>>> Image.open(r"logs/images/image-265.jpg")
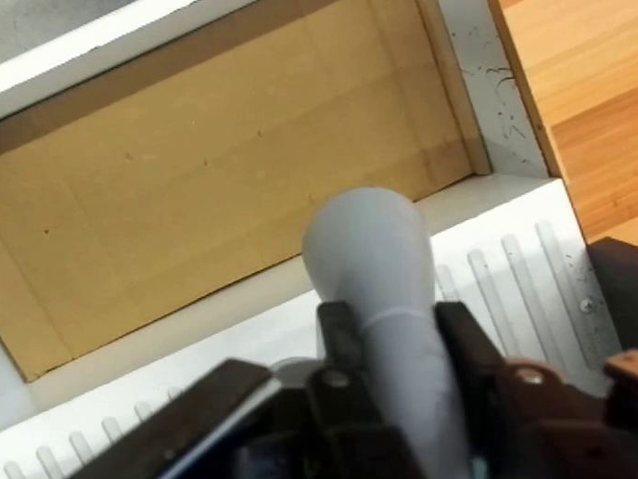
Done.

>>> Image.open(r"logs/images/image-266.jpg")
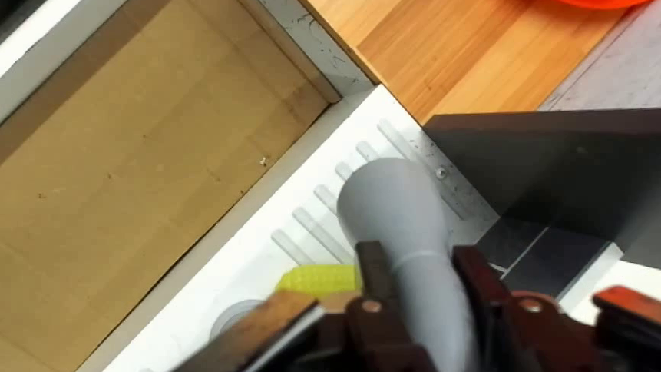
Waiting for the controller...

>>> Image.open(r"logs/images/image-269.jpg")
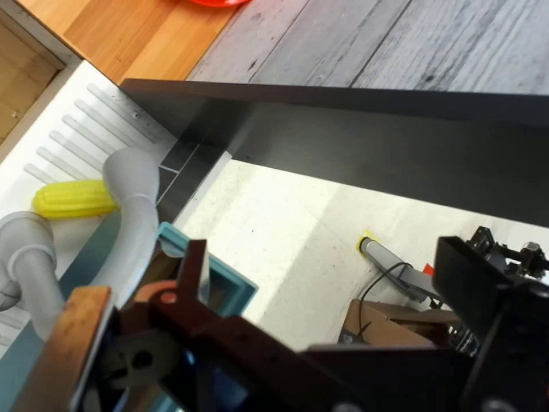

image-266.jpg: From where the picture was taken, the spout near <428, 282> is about 5.8 in away.
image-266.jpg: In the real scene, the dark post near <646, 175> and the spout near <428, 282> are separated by 4.2 in, point to point.
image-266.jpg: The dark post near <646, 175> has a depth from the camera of 8.0 in.
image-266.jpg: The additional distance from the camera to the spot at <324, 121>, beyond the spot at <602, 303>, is 11.1 in.
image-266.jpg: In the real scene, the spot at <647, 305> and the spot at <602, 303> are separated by 0.4 in, point to point.
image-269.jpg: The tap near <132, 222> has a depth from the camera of 9.1 in.
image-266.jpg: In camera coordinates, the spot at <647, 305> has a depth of 5.0 in.
